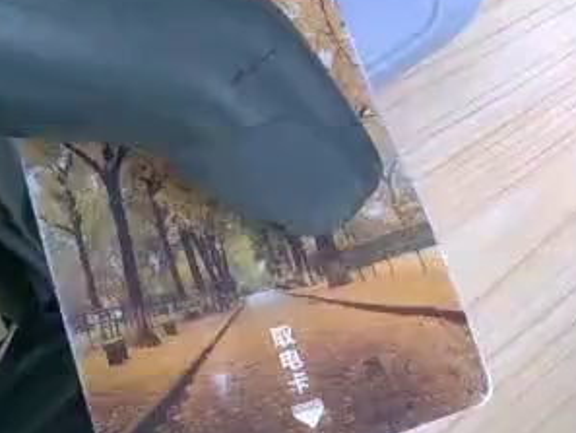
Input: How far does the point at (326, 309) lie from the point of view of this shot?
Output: 124 mm
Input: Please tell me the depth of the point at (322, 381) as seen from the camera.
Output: 120 mm
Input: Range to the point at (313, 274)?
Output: 125 mm
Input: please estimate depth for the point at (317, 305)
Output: 123 mm
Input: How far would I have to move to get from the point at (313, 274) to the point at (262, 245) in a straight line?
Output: 9 mm
